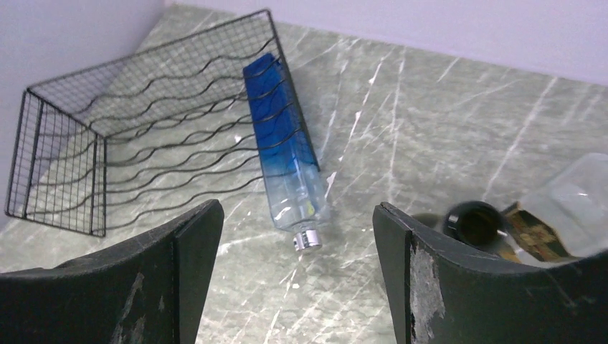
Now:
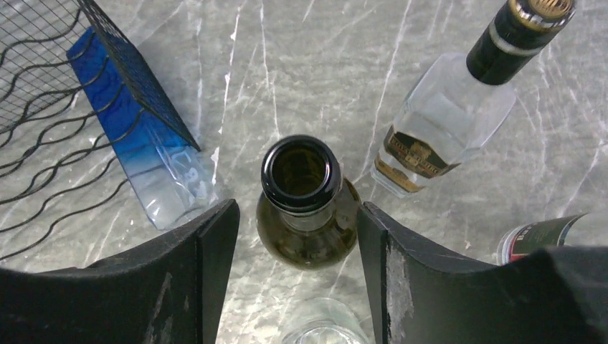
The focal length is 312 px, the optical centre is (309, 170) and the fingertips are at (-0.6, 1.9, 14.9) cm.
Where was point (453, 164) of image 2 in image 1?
[575, 256]
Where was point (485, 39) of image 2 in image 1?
out of view
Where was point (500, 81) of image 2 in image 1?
out of view
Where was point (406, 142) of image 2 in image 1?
[529, 222]
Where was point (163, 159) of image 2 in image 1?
[298, 170]
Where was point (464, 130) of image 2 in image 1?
[596, 228]
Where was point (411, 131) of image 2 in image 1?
[539, 214]
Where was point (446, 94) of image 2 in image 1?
[586, 191]
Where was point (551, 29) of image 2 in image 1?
out of view
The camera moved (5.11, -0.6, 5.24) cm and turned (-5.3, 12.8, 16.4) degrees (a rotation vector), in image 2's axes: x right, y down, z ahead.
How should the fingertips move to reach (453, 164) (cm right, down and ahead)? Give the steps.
Match in image 1: (575, 256)
Lens distortion: small, but the shift is too small to rely on once the turn is undone
Depth ~ 25.0 cm
Right of the camera = (x - centre x) * depth / focal length = (453 - 309) * 25.0 / 312 = 11.5 cm
Down from the camera = (y - centre y) * depth / focal length = (164 - 170) * 25.0 / 312 = -0.5 cm
Offset = (right, down, depth) - fingertips = (11.5, -0.5, 25.0) - (-0.6, 1.9, 14.9) = (12.1, -2.4, 10.1) cm
Would the fingertips close on that exact spot? no
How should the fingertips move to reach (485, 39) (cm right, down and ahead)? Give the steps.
Match in image 1: out of view, so can't triangulate
Depth ~ 16.6 cm
Right of the camera = (x - centre x) * depth / focal length = (485 - 309) * 16.6 / 312 = 9.4 cm
Down from the camera = (y - centre y) * depth / focal length = (39 - 170) * 16.6 / 312 = -7.0 cm
Offset = (right, down, depth) - fingertips = (9.4, -7.0, 16.6) - (-0.6, 1.9, 14.9) = (10.0, -8.9, 1.7) cm
Would the fingertips close on that exact spot? no
